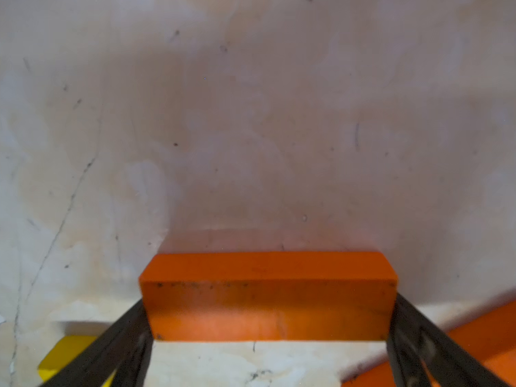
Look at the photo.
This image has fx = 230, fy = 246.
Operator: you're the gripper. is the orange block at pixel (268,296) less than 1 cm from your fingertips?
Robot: Nope
